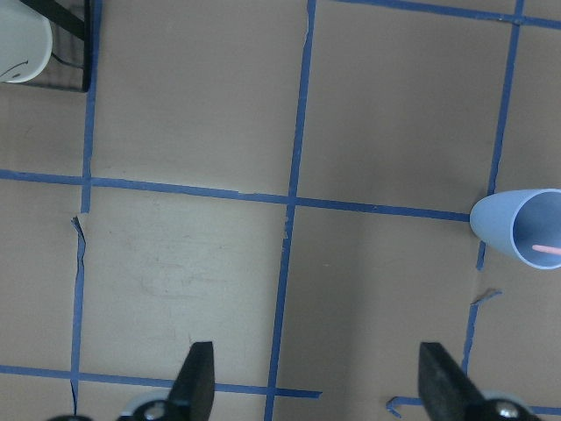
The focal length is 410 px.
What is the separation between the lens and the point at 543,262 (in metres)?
0.408

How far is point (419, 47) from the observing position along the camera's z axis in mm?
472

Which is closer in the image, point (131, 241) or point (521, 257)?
point (521, 257)

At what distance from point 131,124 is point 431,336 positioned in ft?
1.450

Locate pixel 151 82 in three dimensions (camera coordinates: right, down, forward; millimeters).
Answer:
(-150, -148, 463)

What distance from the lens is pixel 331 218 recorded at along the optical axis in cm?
48.7

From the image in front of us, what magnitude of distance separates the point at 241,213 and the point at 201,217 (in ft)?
0.157

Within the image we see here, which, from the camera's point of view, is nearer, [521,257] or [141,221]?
[521,257]

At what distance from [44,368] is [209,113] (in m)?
0.366

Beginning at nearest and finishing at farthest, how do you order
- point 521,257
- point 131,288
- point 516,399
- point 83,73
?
point 521,257
point 83,73
point 131,288
point 516,399

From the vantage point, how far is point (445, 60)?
18.68 inches

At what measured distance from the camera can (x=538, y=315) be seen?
0.509m

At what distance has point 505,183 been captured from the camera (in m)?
0.492

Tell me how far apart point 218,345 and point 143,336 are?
0.299 feet

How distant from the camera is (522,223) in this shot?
1.586ft

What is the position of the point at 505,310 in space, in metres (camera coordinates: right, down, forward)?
(0.278, 0.122, 0.507)

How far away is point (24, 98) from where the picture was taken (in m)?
0.459
